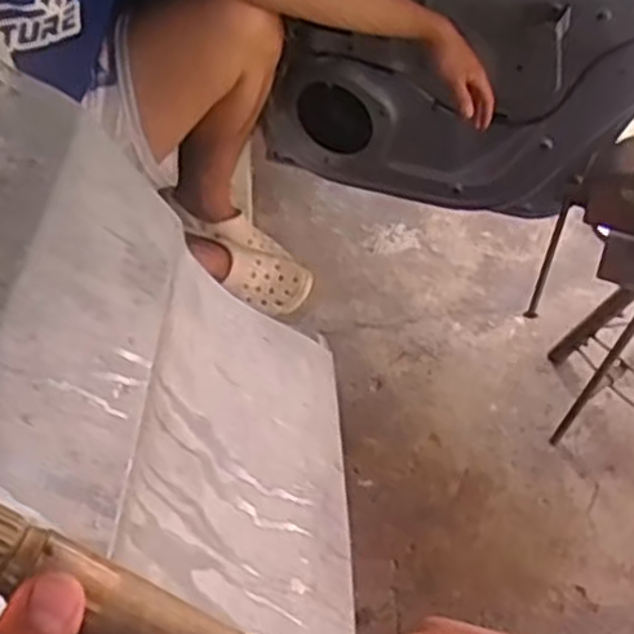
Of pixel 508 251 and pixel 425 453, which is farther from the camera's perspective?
pixel 508 251

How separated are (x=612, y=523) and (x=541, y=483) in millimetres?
153

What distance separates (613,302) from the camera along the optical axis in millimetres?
1740

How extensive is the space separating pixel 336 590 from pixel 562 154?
96.3 centimetres

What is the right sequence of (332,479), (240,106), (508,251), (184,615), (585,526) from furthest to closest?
(508,251) → (585,526) → (240,106) → (332,479) → (184,615)

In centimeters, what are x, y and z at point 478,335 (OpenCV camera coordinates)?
(36.7, 4.3, 190.5)

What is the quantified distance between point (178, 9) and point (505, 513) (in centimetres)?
104.9

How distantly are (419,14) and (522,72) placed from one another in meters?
0.214

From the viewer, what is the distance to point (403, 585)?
153.4 cm

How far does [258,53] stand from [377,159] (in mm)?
385

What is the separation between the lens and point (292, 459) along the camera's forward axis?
71.9cm

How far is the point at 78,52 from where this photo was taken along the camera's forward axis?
1160 mm

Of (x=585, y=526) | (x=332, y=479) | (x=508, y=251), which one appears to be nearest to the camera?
(x=332, y=479)

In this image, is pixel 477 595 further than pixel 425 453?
No

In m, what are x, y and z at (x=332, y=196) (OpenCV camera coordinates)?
(0.042, -0.287, 2.090)

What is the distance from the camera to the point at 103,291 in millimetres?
527

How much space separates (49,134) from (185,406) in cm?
19.5

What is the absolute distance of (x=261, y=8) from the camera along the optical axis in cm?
118.1

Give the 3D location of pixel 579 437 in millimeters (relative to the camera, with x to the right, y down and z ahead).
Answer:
(541, 248, 1710)

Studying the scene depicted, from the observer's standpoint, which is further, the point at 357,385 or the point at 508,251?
the point at 508,251

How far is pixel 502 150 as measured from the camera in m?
1.449

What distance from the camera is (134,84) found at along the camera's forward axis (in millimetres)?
1232

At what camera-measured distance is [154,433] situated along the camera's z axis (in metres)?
0.538
